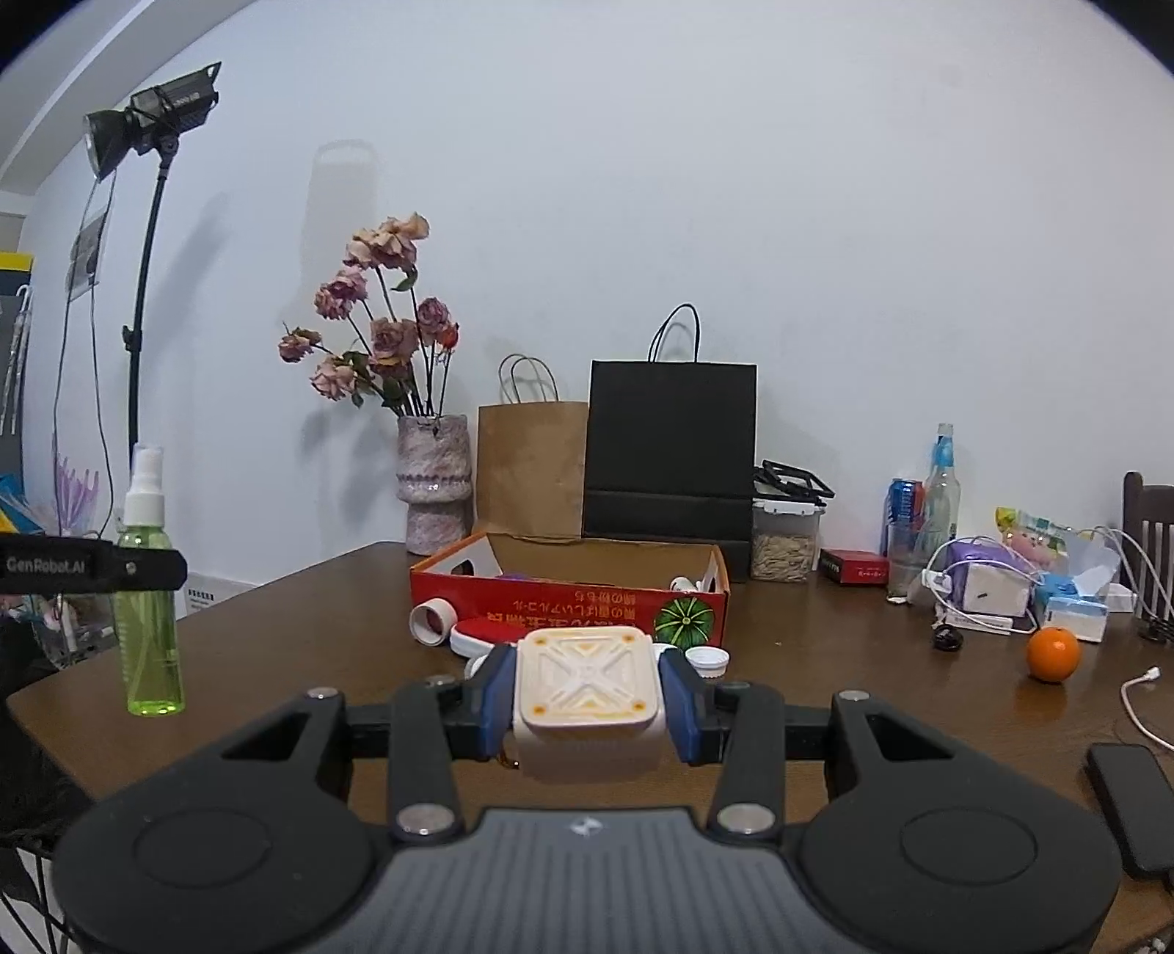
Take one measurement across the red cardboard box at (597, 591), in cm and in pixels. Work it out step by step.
Actual span ≈ 32.7 cm
Opposite edges: (410, 581), (728, 598)
Apparent span = √((728 − 410)² + (598 − 581)²) = 318 px
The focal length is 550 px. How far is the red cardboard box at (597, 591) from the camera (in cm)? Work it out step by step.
Depth = focal length × actual span / apparent span = 550 × 32.7 / 318 = 56.6 cm
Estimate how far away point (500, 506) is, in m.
0.927
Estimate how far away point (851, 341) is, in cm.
80.9
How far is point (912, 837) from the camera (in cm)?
4.6
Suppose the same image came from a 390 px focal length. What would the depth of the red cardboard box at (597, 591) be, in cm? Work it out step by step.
Depth = focal length × actual span / apparent span = 390 × 32.7 / 318 = 40.1 cm
